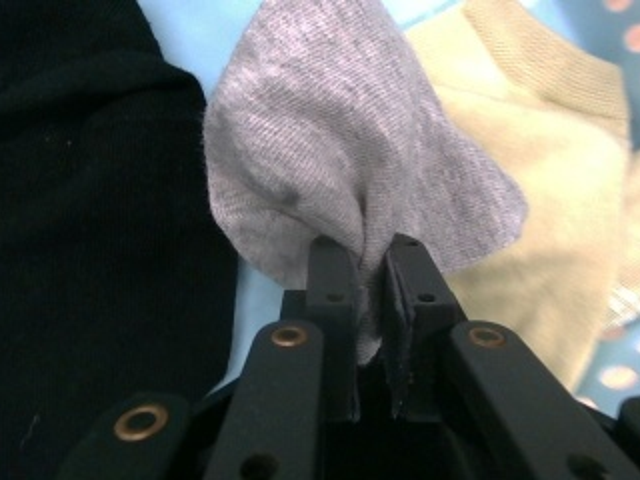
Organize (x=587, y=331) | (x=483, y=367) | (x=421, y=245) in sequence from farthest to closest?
(x=587, y=331) → (x=421, y=245) → (x=483, y=367)

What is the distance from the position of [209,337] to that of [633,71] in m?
0.16

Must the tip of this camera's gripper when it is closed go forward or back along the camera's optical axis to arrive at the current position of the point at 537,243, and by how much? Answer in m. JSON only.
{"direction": "forward", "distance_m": 0.018}

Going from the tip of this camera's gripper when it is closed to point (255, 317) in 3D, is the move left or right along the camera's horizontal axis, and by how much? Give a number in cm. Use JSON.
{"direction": "left", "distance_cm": 3.0}

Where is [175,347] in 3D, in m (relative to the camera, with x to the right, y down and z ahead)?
(-0.042, 0.031, 0.124)

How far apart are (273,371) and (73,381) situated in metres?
0.08

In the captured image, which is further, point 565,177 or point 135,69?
point 565,177

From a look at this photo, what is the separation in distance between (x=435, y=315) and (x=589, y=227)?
82 millimetres

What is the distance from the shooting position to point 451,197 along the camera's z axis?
106 mm

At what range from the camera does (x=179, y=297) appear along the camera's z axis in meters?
0.12

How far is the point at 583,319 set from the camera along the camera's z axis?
0.407ft

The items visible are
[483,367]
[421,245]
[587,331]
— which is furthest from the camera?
[587,331]

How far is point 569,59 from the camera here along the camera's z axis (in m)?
0.14

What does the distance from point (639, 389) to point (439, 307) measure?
0.260ft

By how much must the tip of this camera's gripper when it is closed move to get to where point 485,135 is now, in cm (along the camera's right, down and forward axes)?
(4.1, -4.0, 2.2)

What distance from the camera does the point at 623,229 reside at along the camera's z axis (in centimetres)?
13.0

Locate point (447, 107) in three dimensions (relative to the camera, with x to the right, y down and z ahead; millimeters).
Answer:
(40, -42, 136)

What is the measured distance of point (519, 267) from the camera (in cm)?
13.2

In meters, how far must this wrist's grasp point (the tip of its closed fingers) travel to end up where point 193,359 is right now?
0.06

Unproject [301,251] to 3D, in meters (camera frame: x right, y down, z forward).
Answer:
(-0.004, 0.003, 0.100)

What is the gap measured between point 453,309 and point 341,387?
25mm

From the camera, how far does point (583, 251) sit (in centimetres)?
12.8

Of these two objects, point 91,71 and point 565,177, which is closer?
point 91,71

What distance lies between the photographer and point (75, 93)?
10.5 centimetres

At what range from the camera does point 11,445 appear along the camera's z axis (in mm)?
113

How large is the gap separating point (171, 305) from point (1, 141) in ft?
0.19

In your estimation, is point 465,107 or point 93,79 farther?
point 465,107
